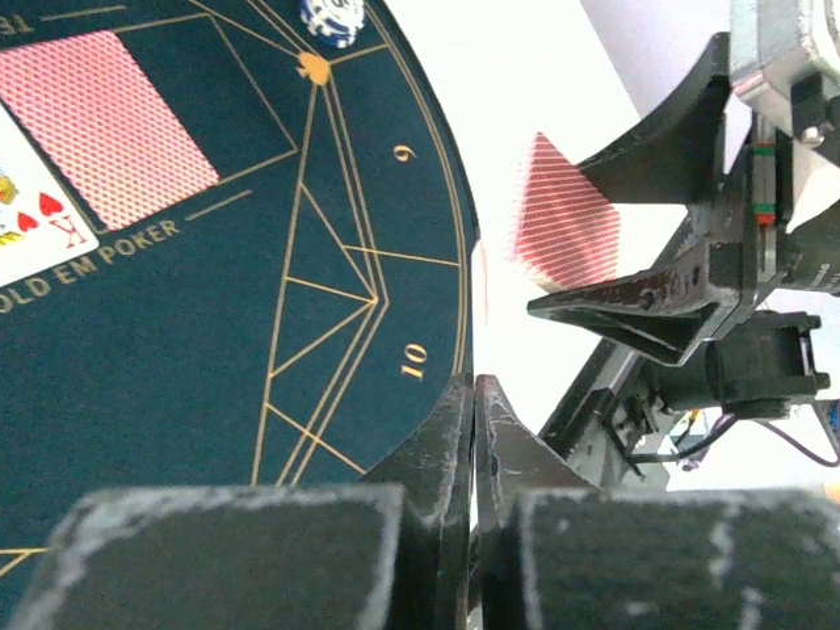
Question: For a two-finger grasp, how wide is the playing card at (71, 84)?
A. 134 millimeters
B. 64 millimeters
C. 283 millimeters
Answer: B. 64 millimeters

